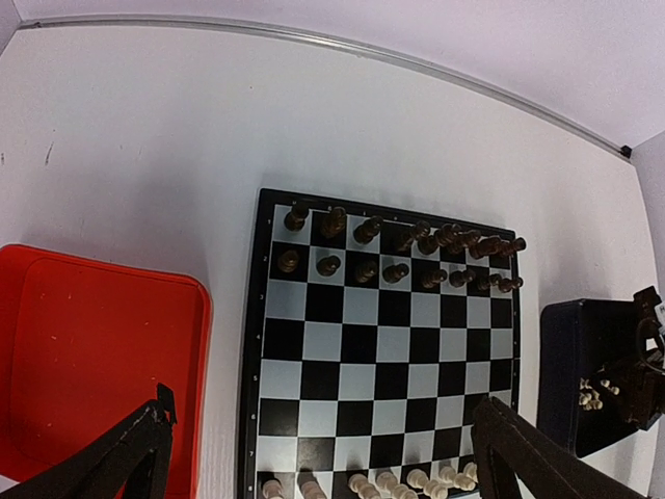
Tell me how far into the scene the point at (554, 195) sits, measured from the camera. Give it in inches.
16.5 in
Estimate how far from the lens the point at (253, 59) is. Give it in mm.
356 mm
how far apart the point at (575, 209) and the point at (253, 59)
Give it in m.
0.481 m
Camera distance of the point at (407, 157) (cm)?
36.7 cm
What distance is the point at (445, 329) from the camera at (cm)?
30.9 cm
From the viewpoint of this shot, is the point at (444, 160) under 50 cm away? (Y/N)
Y
